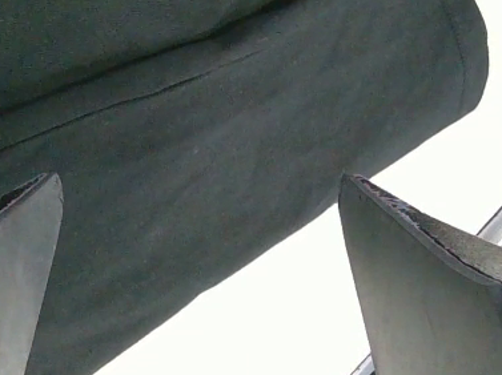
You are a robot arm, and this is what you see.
TCP approach distance the black cloth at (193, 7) (inches) ... 2.7
